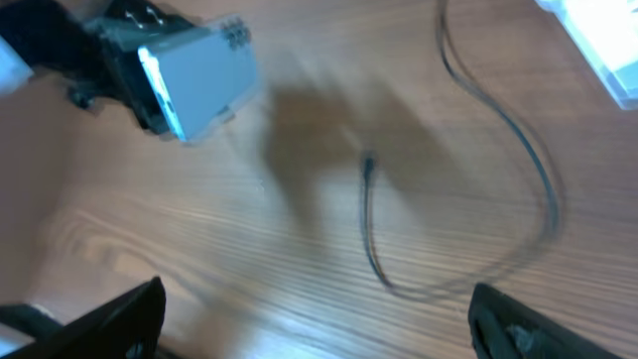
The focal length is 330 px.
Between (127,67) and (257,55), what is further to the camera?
(257,55)

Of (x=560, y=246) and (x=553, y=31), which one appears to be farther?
(x=553, y=31)

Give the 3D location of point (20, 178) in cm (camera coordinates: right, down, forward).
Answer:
(-82.4, -0.1, 89.1)

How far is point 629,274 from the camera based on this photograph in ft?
0.85

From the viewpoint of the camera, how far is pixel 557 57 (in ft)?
1.00

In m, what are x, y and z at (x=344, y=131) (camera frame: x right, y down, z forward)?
(0.031, -0.059, 0.407)

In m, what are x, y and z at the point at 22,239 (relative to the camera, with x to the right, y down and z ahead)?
(-0.754, 0.153, 0.822)

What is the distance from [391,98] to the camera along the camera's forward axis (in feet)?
1.25

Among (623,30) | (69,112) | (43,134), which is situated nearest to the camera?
(623,30)

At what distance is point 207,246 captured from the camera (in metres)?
0.49

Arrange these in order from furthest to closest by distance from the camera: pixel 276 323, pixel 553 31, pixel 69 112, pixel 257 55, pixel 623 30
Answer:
1. pixel 69 112
2. pixel 257 55
3. pixel 276 323
4. pixel 553 31
5. pixel 623 30

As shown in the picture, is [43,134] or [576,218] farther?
[43,134]

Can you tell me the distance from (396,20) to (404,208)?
22.8 centimetres

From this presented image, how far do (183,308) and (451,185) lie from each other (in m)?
0.42

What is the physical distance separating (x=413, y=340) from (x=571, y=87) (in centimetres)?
28.3

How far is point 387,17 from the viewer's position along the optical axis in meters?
0.40

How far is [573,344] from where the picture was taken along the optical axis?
61 millimetres

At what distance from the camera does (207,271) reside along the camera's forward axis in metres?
0.48

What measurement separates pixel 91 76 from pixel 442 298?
411 mm

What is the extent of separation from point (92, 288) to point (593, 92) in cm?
81.9

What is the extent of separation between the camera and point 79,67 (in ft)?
1.01

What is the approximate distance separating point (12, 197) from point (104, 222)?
0.49 m

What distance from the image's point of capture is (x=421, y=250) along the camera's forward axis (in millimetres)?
338
